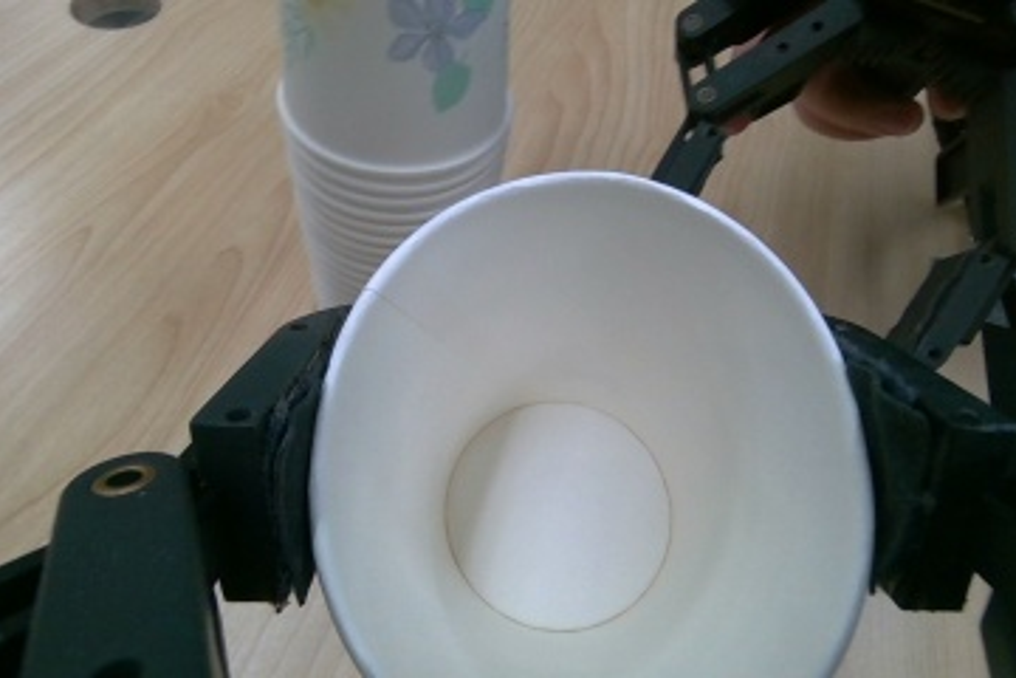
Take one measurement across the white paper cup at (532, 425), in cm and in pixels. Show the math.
True size: about 6.7 cm
Edges: (320, 425), (856, 425)
Size in the image = 856 - 320 = 536 px
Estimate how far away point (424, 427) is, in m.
0.09
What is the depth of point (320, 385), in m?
0.08
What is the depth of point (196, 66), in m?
0.34
